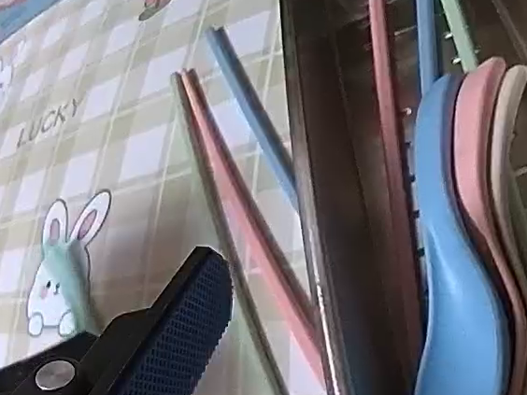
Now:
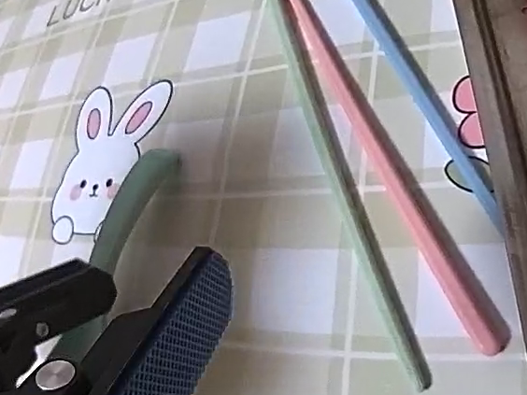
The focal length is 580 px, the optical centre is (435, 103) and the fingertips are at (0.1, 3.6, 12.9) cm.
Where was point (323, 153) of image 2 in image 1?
[218, 244]
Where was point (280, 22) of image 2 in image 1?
[187, 132]
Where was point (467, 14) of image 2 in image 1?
[297, 115]
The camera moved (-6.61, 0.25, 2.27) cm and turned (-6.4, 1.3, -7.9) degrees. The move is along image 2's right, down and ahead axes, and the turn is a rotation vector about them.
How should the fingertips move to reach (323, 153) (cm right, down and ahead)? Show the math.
Same point in image 1: (218, 244)
Lens distortion: too large to triangulate
Depth ≈ 22.2 cm
Right of the camera = (x − centre x) × depth / focal length = (323 − 435) × 22.2 / 580 = -4.3 cm
Down from the camera = (y − centre y) × depth / focal length = (153 − 103) × 22.2 / 580 = 1.9 cm
Offset = (right, down, depth) − fingertips = (-4.3, 1.9, 22.2) − (0.1, 3.6, 12.9) = (-4.4, -1.7, 9.3) cm
Between the fingers? no
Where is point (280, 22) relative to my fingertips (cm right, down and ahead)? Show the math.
Same point in image 1: (187, 132)
Lens distortion: too large to triangulate
Depth ≈ 26.0 cm
Right of the camera ≈ -7.1 cm
Down from the camera ≈ -3.7 cm
Offset = (right, down, depth) − fingertips = (-7.1, -3.7, 26.0) − (0.1, 3.6, 12.9) = (-7.2, -7.3, 13.1) cm
Between the fingers? no
